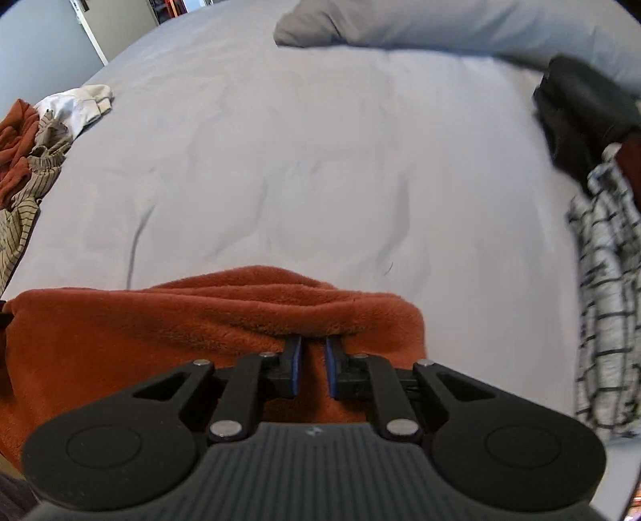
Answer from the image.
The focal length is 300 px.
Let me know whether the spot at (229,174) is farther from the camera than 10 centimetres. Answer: Yes
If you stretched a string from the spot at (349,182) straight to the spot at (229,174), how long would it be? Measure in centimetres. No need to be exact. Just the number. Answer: 12
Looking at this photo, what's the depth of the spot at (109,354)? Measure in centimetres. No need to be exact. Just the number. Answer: 14
